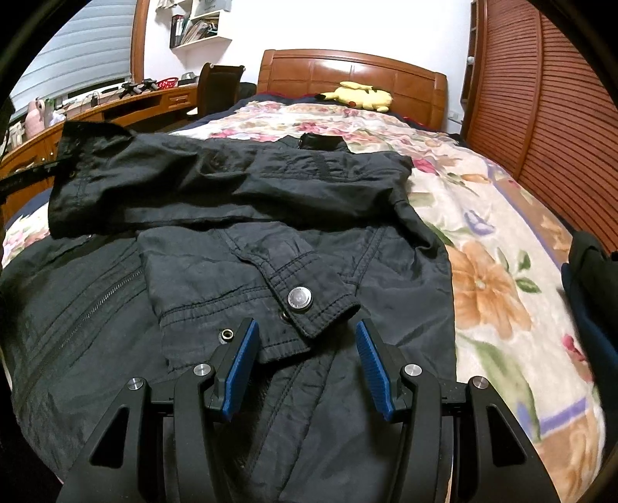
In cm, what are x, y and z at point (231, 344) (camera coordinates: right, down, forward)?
(-3.3, 3.4, 9.1)

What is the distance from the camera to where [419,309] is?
0.533 ft

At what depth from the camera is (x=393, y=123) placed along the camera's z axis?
1154mm

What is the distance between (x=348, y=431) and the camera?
0.096m

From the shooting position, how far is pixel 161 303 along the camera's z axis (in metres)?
0.129

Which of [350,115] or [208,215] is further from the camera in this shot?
[350,115]

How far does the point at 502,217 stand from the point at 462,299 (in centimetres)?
30.0

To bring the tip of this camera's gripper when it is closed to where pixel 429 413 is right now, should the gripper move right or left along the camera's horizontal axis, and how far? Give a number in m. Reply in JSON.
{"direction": "right", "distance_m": 0.033}

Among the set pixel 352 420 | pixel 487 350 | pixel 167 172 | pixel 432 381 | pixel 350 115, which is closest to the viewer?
pixel 432 381

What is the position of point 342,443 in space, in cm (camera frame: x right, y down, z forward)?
(1.5, 8.7, 9.0)

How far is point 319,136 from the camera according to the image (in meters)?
0.457

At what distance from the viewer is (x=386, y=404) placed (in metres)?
0.064

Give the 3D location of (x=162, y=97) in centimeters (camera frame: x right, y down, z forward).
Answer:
(-95.5, -104.9, 105.6)

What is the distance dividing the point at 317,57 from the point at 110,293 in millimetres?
1885

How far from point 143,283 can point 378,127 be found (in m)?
1.192

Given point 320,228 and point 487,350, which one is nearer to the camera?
point 487,350

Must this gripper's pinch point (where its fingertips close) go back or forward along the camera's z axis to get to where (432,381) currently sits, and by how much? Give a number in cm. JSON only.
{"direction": "back", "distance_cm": 6.3}

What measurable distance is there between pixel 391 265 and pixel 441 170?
487mm

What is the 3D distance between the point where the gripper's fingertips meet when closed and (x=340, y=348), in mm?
26

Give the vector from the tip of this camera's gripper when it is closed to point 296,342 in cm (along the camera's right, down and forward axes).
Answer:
(-0.9, 0.9, 0.2)

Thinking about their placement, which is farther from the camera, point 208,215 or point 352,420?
point 208,215

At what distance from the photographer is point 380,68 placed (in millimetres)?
1234

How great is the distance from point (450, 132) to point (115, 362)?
204.4cm

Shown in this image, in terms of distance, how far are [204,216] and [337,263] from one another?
5.19 inches

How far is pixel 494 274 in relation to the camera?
0.233m

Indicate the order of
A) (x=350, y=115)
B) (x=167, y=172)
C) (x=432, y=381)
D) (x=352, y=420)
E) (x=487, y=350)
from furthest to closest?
1. (x=350, y=115)
2. (x=167, y=172)
3. (x=487, y=350)
4. (x=352, y=420)
5. (x=432, y=381)

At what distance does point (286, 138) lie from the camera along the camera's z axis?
20.63 inches
